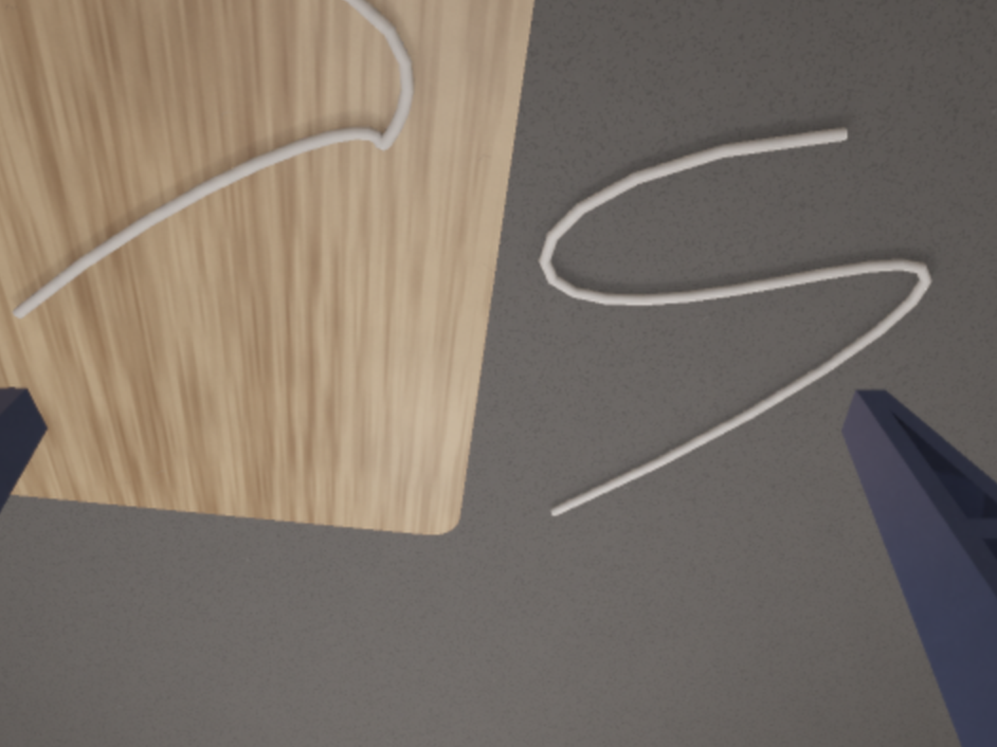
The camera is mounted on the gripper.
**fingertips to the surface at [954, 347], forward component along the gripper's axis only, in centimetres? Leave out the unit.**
17.1

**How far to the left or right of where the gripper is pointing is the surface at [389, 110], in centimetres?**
left 3.2

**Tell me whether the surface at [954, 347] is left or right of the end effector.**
right

